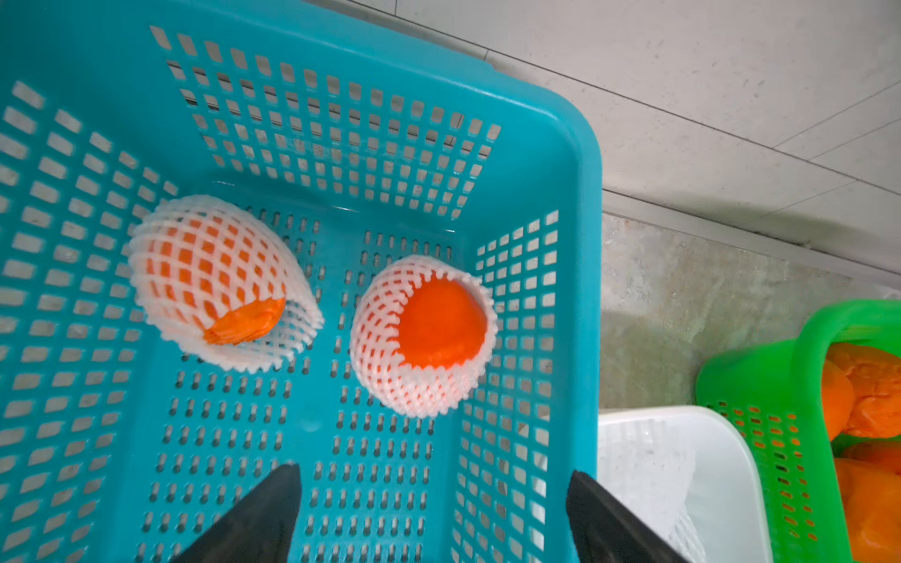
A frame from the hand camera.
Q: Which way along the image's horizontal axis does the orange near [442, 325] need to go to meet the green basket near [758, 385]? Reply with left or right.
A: right
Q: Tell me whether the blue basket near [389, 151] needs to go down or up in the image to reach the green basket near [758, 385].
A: down
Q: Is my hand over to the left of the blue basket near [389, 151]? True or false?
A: false
